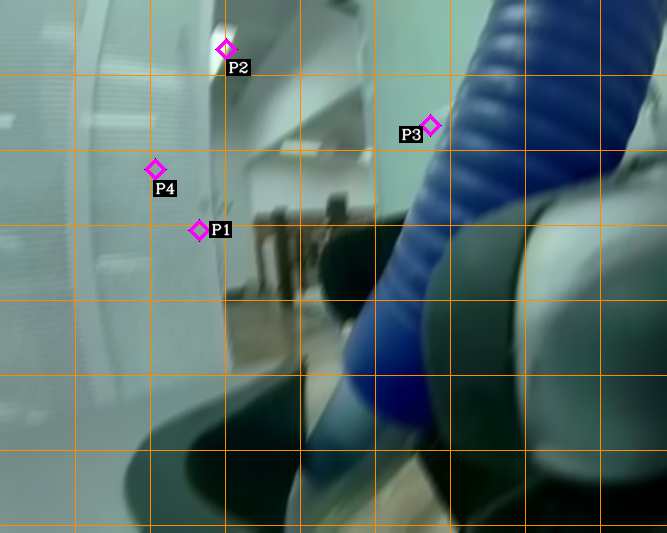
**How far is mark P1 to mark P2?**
~263 cm.

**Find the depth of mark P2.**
~258 cm.

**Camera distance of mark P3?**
~125 cm.

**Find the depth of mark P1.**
~112 cm.

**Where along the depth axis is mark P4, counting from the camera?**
~100 cm.

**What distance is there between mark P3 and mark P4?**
~118 cm.

